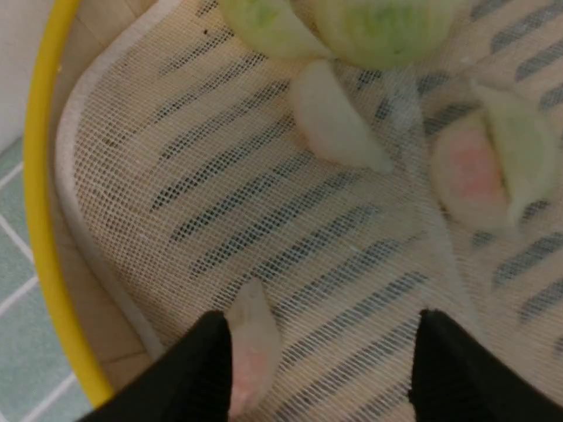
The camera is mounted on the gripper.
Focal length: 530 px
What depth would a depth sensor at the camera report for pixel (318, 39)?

It's roughly 19.3 centimeters from the lens.

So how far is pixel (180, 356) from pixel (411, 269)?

It's about 10.5 centimeters.

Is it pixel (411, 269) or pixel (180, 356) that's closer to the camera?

Pixel (180, 356) sits closer.

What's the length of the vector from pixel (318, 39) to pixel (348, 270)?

Best guess: 8.4 centimeters.

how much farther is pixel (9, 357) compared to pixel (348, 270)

Looks like 4.1 centimeters.

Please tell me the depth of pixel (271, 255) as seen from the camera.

17.7 centimeters from the camera.

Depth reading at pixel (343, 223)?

I'd say 17.9 centimeters.

